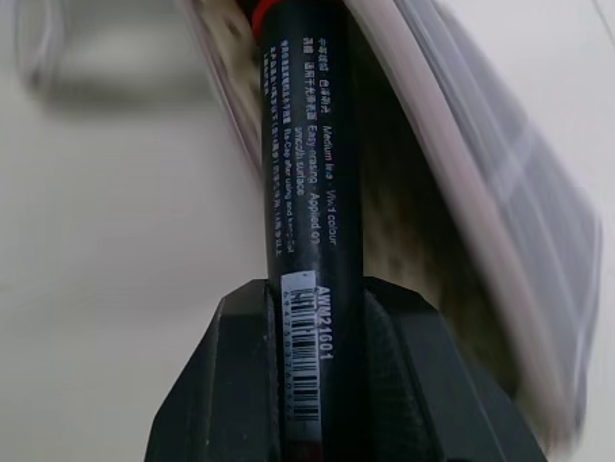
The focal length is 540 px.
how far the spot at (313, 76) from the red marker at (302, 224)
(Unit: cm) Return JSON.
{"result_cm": 2.7}

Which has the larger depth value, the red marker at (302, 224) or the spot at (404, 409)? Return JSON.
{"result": "red marker at (302, 224)"}

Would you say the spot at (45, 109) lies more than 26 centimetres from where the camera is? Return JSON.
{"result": false}

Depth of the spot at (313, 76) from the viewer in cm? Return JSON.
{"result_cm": 9.6}

